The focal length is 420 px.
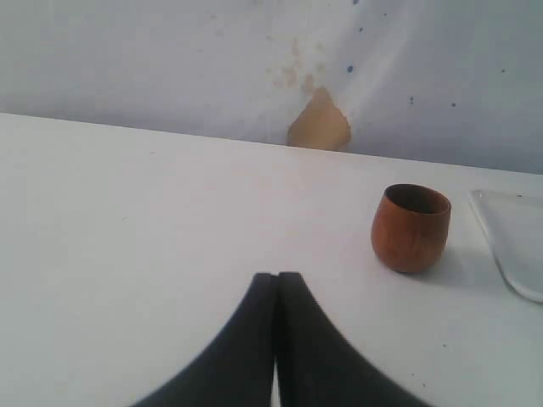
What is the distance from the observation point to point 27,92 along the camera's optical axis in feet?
2.143

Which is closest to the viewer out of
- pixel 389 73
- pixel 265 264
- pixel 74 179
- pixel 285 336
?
pixel 285 336

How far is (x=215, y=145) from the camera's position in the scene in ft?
1.991

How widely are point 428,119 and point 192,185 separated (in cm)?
35.1

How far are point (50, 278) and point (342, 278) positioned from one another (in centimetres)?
23.7

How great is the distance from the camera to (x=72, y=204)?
0.433m

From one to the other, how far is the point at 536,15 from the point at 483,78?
0.091 m

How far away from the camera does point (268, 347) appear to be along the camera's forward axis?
0.081m

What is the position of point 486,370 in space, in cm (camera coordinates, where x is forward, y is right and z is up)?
(28.3, 14.5, -12.5)

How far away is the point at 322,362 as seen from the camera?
0.238ft

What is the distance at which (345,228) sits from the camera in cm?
43.2

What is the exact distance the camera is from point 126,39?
59.3cm

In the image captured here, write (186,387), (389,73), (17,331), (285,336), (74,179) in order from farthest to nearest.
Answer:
(389,73) > (74,179) > (17,331) > (285,336) > (186,387)

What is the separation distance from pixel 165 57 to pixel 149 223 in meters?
0.292

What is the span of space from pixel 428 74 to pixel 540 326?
0.356m

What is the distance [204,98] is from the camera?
2.056 feet

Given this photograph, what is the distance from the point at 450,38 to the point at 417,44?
0.129 feet

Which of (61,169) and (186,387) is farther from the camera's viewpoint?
(61,169)

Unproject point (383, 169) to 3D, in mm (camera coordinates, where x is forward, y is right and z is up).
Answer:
(583, 159, 22)

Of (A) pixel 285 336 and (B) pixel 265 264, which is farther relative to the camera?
(B) pixel 265 264

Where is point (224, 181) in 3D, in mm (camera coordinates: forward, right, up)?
(508, -56, 4)

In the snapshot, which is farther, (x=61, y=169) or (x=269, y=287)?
(x=61, y=169)

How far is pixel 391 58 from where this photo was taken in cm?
56.4
